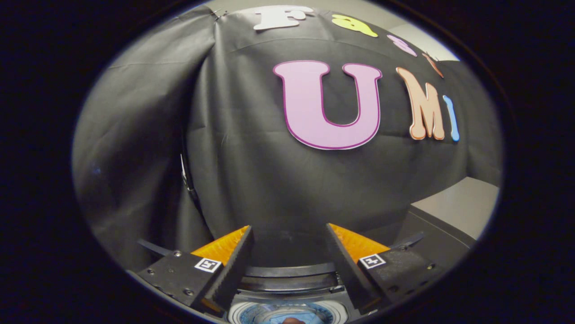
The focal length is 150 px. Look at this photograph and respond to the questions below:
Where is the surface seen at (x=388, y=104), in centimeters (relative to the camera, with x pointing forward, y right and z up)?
(32.0, 28.1, 21.2)

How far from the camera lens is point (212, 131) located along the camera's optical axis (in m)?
0.322

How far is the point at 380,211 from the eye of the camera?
1.345 feet

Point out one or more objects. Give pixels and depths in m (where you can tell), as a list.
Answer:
- black cloth wall (269, 180): 0.384 m
- washing machine (288, 310)

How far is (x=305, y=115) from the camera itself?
13.50 inches

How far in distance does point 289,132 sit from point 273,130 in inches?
1.53

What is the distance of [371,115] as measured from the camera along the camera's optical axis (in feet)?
1.093

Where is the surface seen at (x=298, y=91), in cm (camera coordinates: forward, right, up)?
(32.6, 1.7, 22.1)

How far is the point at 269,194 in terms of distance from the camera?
1.284 feet

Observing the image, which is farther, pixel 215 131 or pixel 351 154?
pixel 351 154

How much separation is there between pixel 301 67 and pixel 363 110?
0.694 ft

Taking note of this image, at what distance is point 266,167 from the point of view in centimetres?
37.6

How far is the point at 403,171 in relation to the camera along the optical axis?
379 millimetres

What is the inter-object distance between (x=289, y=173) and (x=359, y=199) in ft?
0.743

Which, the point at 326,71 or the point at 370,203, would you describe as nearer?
the point at 326,71

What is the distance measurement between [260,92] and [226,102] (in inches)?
3.80

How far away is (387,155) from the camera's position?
365mm
